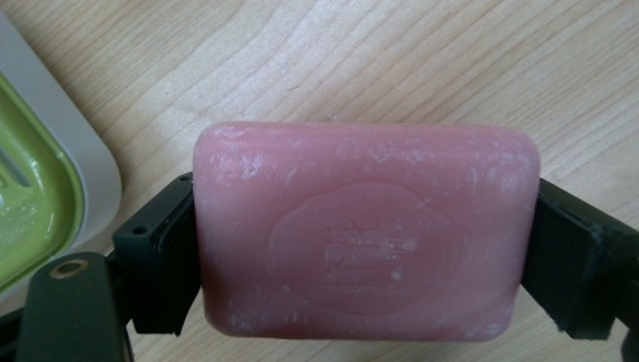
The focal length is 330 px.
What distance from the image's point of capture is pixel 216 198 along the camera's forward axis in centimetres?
7.1

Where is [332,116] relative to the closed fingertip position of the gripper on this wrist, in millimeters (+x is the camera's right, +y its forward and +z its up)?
(-5, 6, 25)

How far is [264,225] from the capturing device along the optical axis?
72mm

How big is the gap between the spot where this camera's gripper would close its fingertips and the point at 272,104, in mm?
40

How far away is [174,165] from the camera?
0.404 feet

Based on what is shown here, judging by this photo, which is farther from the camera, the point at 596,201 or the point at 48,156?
the point at 596,201

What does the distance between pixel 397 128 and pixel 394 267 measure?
0.101 feet

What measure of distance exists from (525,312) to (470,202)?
0.304 feet

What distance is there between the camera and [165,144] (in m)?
0.12

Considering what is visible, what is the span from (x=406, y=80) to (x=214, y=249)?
0.08m

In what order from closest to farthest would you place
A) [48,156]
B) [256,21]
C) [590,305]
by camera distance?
[590,305] < [48,156] < [256,21]

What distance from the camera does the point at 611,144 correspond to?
115 mm

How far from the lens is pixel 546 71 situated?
0.11 meters

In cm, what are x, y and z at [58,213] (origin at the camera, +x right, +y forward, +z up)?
(-7.3, 9.0, -0.9)

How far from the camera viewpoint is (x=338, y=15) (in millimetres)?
111

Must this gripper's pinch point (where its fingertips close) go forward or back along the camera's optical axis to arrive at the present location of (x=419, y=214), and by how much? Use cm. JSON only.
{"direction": "back", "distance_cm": 4.2}

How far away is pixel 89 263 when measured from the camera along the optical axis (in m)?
0.07

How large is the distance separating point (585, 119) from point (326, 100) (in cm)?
9.2

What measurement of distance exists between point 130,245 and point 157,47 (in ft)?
0.26

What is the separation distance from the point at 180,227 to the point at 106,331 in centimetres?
2.7

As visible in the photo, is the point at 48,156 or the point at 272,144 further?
the point at 48,156

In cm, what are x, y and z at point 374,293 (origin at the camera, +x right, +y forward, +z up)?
(1.3, 7.5, -2.6)

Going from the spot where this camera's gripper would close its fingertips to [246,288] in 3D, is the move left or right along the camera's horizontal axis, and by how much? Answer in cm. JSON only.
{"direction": "left", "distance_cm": 2.7}

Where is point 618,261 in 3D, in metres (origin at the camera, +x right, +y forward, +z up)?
(0.057, 0.062, -0.015)

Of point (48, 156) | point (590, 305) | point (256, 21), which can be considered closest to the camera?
point (590, 305)

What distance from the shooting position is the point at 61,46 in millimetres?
116

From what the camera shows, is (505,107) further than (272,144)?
Yes
